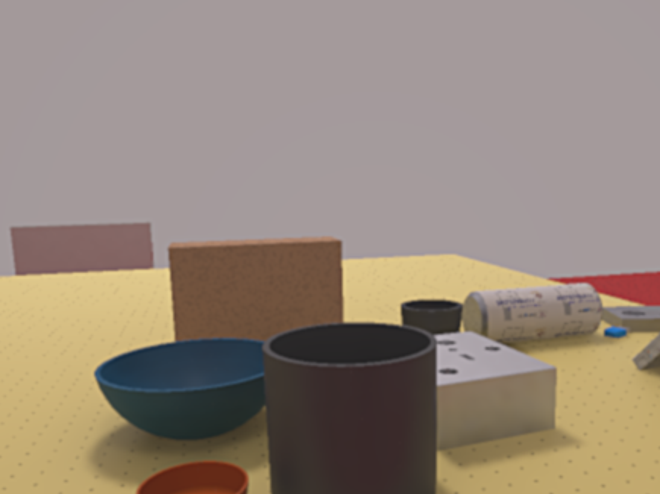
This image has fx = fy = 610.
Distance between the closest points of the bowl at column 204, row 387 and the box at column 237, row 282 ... 9.2 cm
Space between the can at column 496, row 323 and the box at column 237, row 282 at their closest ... 12.1 cm
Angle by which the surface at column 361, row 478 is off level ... 90 deg
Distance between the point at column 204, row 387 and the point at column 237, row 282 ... 21.5 cm
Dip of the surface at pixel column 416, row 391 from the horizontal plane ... 90 deg
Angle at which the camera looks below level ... 6 deg
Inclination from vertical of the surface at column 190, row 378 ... 37 deg
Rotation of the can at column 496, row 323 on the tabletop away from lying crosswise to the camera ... 13 deg
